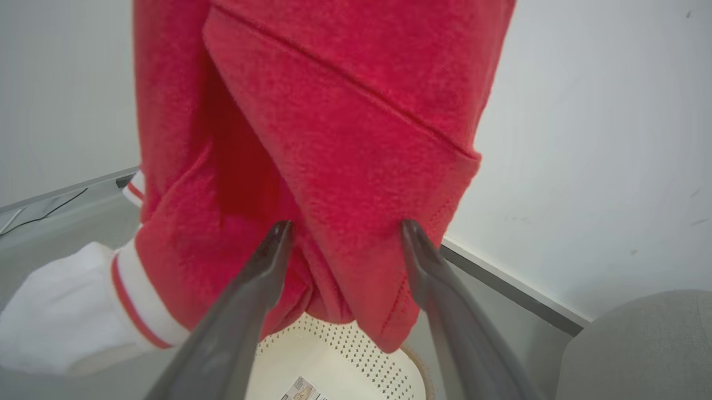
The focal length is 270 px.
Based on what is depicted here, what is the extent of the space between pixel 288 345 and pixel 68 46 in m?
0.678

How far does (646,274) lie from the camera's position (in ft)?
1.477

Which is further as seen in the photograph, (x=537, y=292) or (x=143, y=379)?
(x=537, y=292)

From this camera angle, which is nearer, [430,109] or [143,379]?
[430,109]

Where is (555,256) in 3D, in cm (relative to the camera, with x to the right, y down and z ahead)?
(41.0, 7.1, 54.4)

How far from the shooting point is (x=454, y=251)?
68.8cm

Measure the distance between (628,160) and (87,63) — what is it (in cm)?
97.1

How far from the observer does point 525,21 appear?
0.423 m

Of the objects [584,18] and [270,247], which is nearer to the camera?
[270,247]

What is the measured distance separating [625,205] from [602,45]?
260 millimetres

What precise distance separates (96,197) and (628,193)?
1.153 meters

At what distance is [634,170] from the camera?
0.410m

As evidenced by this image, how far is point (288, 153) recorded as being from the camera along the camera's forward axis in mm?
84

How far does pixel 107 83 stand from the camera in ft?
1.698

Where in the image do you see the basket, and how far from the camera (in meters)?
(361, 356), 0.476 meters

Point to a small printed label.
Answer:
(300, 391)

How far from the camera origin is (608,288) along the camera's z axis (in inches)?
19.68

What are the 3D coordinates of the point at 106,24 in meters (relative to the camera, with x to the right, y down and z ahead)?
(-0.469, -0.372, 0.468)

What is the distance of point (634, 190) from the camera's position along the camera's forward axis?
0.419 meters
